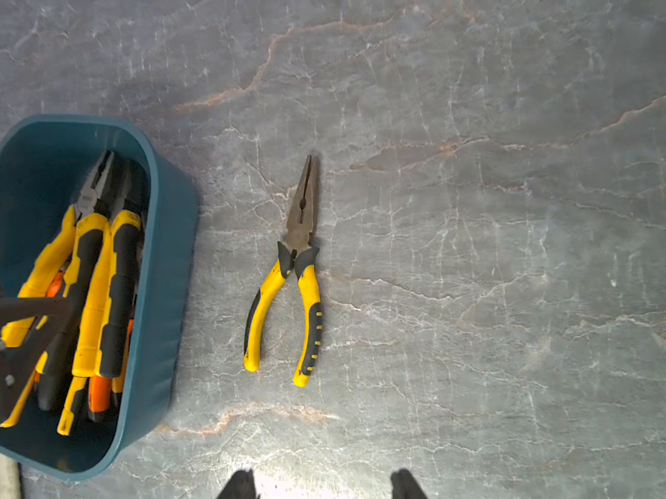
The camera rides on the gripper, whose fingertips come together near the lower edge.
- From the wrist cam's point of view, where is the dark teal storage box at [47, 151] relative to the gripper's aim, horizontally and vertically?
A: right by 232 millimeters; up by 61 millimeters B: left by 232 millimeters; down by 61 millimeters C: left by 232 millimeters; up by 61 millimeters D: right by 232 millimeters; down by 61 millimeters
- C: left by 232 millimeters; up by 61 millimeters
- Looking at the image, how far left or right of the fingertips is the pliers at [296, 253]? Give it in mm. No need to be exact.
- Left by 18 millimeters
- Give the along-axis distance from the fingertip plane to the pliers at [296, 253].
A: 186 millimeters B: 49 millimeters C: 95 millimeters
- A: 186 millimeters
